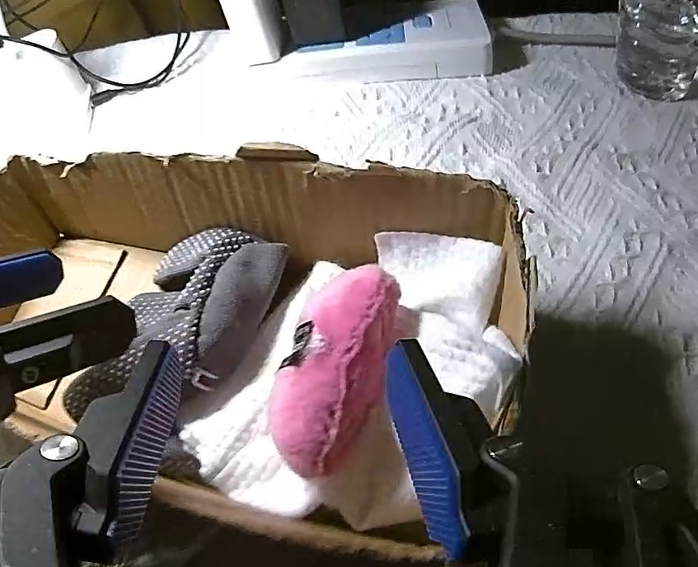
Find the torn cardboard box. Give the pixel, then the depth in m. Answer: x=455, y=194, 0.186 meters
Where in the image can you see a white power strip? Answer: x=397, y=42
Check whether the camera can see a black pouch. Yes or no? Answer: no
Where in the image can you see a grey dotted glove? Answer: x=208, y=297
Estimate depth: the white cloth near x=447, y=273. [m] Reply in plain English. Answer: The z-distance from the camera to the white cloth near x=447, y=273 is 0.186 meters.
